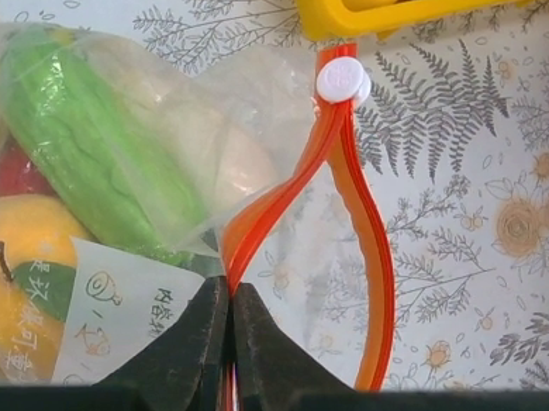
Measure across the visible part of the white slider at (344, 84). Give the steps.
True size: about 1.3 cm
Edge pixels: (344, 57), (344, 100)
Size in pixels = 100 - 57 = 43 px
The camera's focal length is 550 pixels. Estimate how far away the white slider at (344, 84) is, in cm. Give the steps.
Distance from the camera = focal length * true size / size in pixels = 550 * 1.3 / 43 = 16.6 cm
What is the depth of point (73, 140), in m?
0.226
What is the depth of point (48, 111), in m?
0.229
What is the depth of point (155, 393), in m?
0.074
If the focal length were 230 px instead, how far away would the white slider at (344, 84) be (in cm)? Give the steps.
Distance from the camera = focal length * true size / size in pixels = 230 * 1.3 / 43 = 7.0 cm
